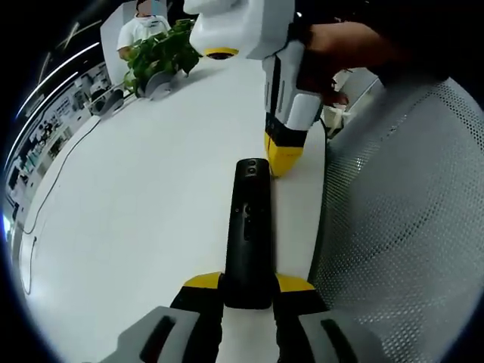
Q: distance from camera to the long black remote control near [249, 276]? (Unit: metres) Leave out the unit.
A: 0.099
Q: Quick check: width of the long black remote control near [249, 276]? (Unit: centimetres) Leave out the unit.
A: 3.6
